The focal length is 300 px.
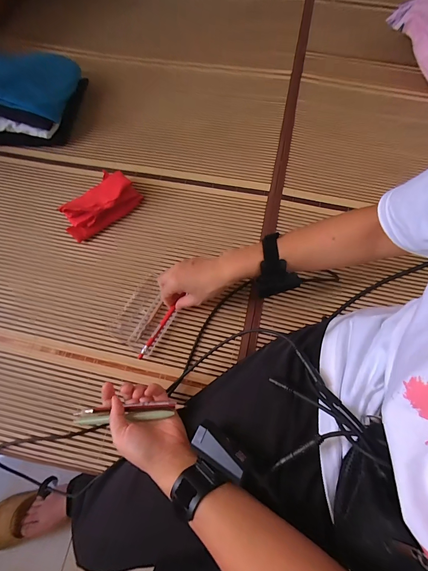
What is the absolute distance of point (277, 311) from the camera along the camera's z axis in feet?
1.569

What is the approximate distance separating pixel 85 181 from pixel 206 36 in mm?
775

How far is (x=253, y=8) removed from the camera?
0.911 metres

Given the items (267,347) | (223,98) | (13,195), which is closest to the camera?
(267,347)

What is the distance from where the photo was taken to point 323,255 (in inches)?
16.23

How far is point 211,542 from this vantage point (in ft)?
0.935

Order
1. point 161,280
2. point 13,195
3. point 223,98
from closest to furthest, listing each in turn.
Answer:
point 161,280
point 13,195
point 223,98

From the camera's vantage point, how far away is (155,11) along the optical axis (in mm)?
1033

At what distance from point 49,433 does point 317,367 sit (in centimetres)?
41.2

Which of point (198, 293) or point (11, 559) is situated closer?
point (198, 293)

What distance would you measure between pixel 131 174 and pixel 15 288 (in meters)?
0.332

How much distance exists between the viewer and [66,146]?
69.7cm

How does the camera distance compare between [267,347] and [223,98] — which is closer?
[267,347]

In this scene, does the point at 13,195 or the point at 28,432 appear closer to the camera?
the point at 28,432

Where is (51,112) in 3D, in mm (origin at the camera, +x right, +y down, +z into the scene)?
(-358, -382, 659)

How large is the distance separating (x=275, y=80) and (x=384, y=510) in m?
0.880

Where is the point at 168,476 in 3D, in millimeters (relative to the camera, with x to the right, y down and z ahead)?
(-52, 215, 336)

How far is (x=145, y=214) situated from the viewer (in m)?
0.622

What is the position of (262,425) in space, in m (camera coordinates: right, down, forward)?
(0.059, 0.171, 0.365)

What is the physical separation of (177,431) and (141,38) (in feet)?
4.487

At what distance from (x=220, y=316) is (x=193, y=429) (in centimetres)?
19.3

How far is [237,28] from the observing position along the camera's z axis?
963 millimetres

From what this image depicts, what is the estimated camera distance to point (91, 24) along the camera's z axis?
1130 mm
